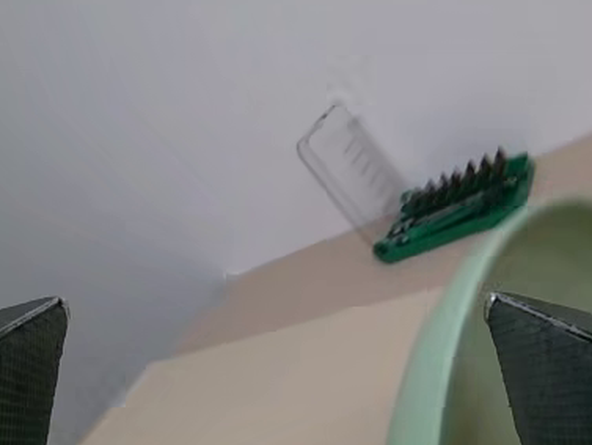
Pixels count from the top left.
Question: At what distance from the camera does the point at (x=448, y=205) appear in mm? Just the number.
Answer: 648

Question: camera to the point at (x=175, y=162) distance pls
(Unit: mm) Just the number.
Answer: 853

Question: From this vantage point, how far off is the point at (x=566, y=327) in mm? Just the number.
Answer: 83

